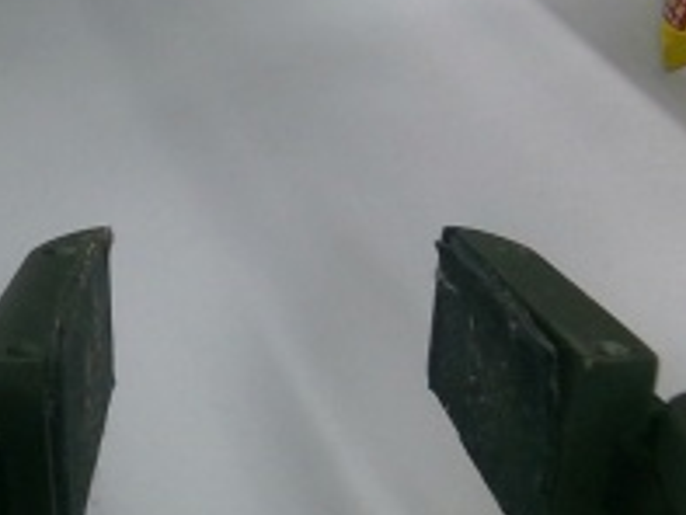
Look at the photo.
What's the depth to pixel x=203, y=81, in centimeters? 22.5cm
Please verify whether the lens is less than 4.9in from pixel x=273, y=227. no
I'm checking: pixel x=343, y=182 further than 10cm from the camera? yes
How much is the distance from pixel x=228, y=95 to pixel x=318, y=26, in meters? 0.036m
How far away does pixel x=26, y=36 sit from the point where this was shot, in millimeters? 240mm
